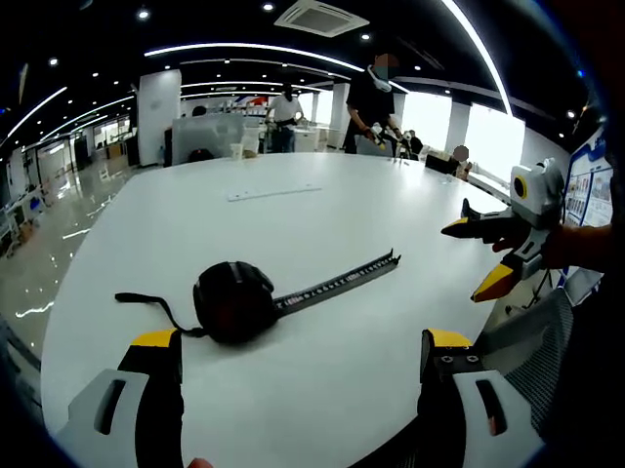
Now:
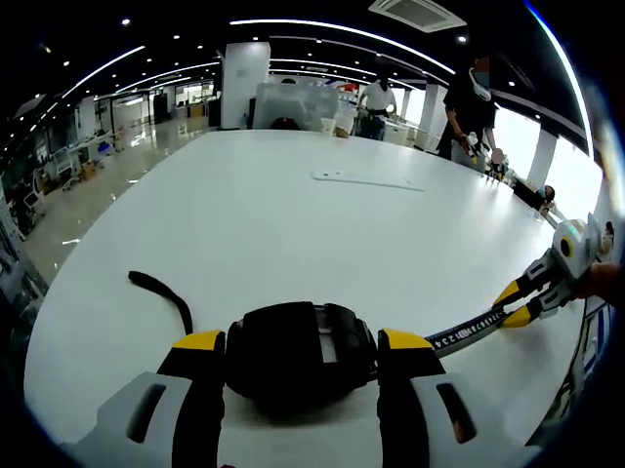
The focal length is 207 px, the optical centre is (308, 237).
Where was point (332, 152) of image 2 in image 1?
[242, 174]
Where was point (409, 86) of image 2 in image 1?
[317, 89]
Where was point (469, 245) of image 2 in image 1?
[362, 220]
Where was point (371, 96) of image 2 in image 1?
[278, 108]
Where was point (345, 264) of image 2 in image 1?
[258, 254]
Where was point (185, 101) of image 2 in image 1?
[103, 142]
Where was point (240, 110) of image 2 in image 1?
[157, 144]
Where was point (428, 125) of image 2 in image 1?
[339, 122]
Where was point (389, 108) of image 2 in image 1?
[296, 116]
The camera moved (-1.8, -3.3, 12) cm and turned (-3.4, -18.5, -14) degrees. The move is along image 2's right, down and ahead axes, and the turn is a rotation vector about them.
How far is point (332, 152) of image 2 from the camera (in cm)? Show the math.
In image 1: (242, 174)
Lens distortion: small
With the camera's turn undone = (242, 174) rotated by (3.4, 18.5, 14) degrees = (328, 157)
Shift in y = 157 − 152 = 5 px, too small to triangulate
Depth ≈ 65.8 cm
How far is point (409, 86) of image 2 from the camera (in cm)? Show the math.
In image 1: (317, 89)
Lens distortion: too large to triangulate
Depth ≈ 452.6 cm
